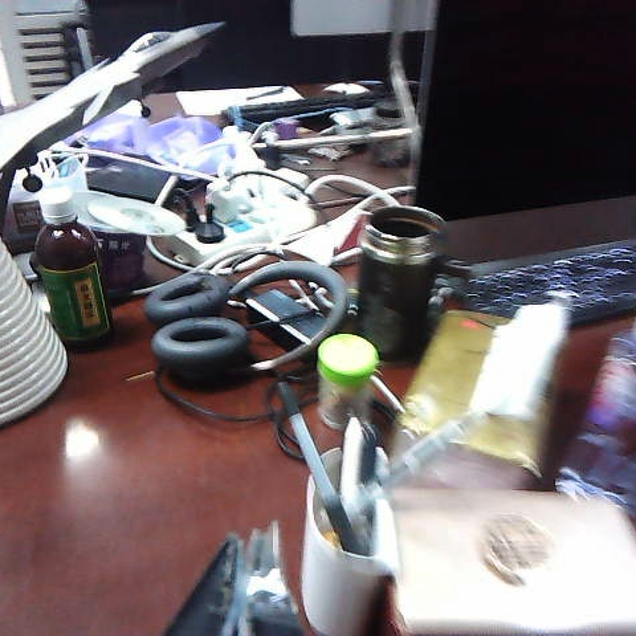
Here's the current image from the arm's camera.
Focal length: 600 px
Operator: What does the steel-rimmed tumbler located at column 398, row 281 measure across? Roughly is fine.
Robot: 7 cm
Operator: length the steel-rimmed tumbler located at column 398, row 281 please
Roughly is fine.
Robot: 16 cm
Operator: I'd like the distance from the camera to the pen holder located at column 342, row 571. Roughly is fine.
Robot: 37 cm
